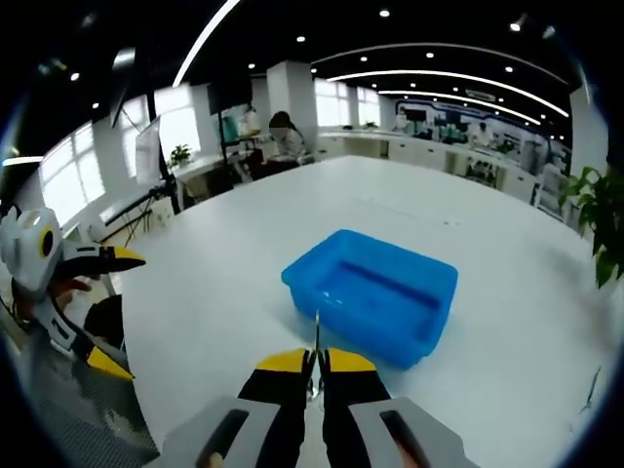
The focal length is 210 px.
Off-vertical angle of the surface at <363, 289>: 89 deg
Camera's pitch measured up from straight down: 59 deg
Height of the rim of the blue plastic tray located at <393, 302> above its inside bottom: 0.049 m
